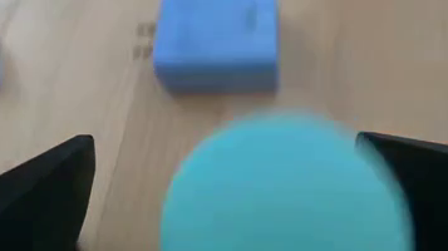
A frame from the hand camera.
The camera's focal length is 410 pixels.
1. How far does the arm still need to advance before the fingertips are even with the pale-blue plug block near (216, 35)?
0.081m
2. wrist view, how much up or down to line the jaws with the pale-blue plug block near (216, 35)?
0.012m up
